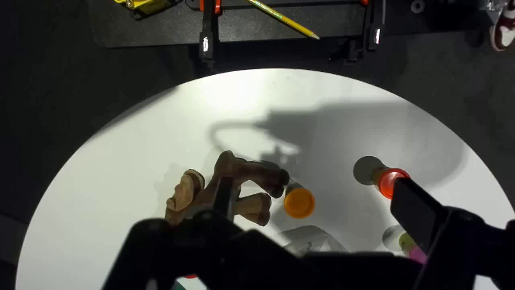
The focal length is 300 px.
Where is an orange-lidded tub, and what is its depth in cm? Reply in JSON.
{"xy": [299, 203], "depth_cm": 47.2}
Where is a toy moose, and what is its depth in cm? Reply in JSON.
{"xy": [237, 170], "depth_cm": 47.4}
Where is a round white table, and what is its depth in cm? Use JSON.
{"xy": [132, 152], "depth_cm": 52.1}
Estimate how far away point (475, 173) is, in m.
0.520
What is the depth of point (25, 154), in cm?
131.6
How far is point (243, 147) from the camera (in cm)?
51.8
